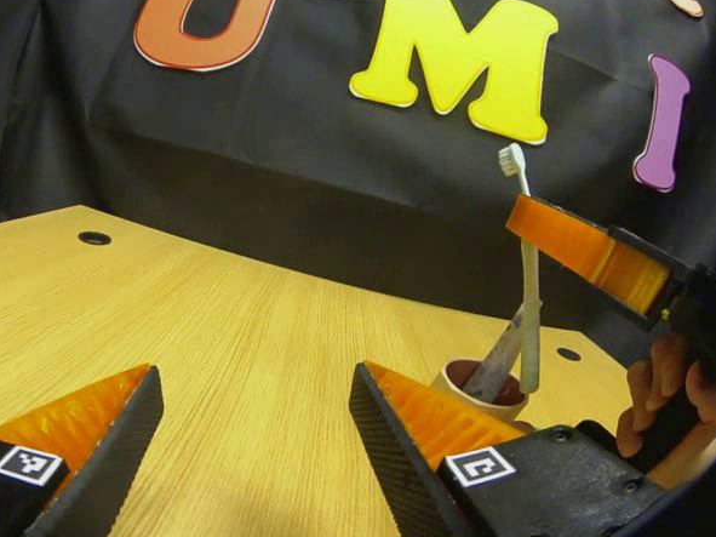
Quick one: depth of the surface at 95,228?
49.1 centimeters
Figure out whether the surface at 487,156 or the surface at 526,320 is nearer the camera.
the surface at 526,320
camera to the surface at 41,146 distance pls
50.7 centimeters
So how far away from us is the surface at 324,306 in this picture?
52.1 centimeters
What's the distance to the surface at 87,205 from the camera position?
58.4 centimeters
How far does the surface at 87,205 sit from the surface at 526,320?
72.0 centimeters
What's the length of the vector from the surface at 95,228 to the surface at 41,146?
26.0 centimeters
distance from camera to the surface at 441,68?
55.4 centimeters
